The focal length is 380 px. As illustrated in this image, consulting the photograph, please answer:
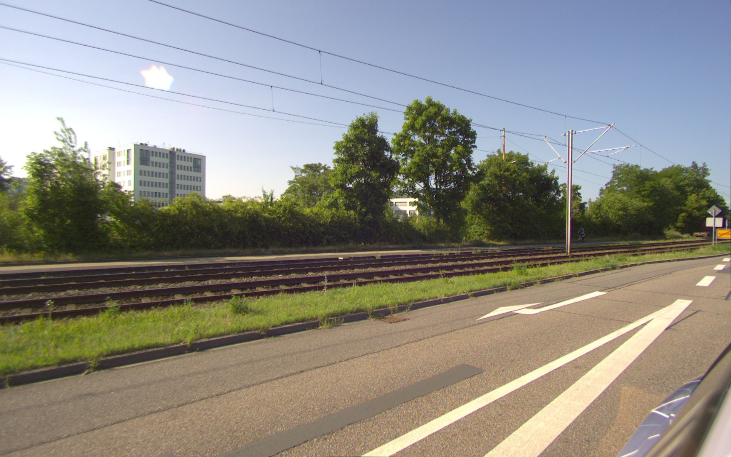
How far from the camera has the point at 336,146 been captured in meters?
26.1

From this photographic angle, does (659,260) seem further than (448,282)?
Yes

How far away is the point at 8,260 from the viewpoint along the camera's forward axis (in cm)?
1505

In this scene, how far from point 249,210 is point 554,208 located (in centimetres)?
3360

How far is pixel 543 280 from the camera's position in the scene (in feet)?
35.7

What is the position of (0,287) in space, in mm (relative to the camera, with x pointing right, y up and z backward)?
(-9314, -1573, -9784)

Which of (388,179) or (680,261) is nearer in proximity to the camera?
(680,261)

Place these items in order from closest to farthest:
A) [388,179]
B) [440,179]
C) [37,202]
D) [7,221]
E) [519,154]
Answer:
[37,202] → [7,221] → [388,179] → [440,179] → [519,154]

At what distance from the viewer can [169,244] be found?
19591 millimetres

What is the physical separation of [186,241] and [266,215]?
4.50m

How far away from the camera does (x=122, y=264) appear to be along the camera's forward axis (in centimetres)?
1452

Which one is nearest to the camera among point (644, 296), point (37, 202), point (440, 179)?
point (644, 296)

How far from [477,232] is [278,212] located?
67.1 ft

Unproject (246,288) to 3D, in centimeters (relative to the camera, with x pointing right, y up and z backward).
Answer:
(-302, -163, -1003)

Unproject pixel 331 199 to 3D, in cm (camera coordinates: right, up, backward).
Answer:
(-213, 171, -2704)

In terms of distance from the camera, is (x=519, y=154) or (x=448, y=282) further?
(x=519, y=154)

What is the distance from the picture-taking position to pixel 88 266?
1384cm

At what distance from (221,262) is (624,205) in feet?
190

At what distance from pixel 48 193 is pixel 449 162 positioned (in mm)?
29479

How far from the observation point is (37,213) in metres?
16.3

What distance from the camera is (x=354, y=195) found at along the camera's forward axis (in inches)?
1046

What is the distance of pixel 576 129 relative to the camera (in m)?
22.8

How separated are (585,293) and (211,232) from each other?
693 inches
